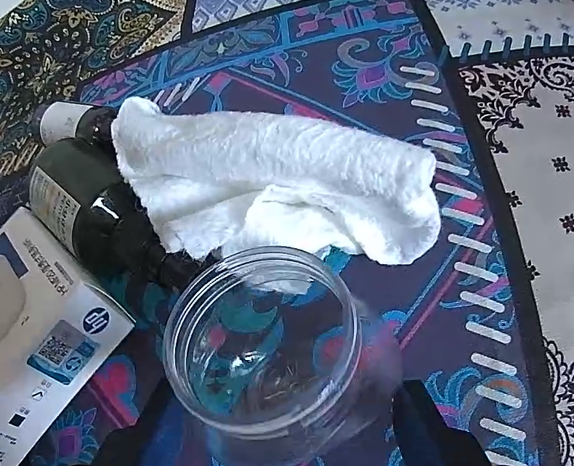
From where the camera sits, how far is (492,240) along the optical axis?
0.14m

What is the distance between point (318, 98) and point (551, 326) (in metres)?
0.13

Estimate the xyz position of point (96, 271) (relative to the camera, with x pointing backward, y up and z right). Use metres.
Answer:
(-0.147, -0.013, -0.066)

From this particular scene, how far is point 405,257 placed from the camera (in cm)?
13.4

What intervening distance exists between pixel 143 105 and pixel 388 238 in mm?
88

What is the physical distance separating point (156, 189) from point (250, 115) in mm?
35

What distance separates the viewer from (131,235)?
139 millimetres

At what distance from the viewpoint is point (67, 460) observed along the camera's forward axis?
0.15 m

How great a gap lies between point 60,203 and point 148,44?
0.14 metres

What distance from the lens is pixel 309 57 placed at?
19.5 centimetres

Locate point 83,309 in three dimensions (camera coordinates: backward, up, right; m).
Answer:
(-0.131, -0.023, -0.065)

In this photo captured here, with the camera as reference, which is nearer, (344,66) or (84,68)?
(344,66)

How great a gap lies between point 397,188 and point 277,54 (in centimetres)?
12.6

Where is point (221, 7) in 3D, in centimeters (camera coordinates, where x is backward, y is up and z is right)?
(-23.6, 13.2, -3.8)

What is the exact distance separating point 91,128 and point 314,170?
120 mm

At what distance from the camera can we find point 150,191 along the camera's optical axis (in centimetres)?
12.8

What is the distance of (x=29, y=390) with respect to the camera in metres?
0.12

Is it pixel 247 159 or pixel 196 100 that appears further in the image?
pixel 196 100

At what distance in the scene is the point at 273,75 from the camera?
19.6 cm

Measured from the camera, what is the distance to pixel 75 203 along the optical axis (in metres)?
0.14

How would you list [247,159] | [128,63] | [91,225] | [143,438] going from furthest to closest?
[128,63] → [91,225] → [247,159] → [143,438]

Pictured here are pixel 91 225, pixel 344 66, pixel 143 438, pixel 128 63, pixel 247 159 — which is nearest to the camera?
pixel 143 438

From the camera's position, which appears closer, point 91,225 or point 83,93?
point 91,225
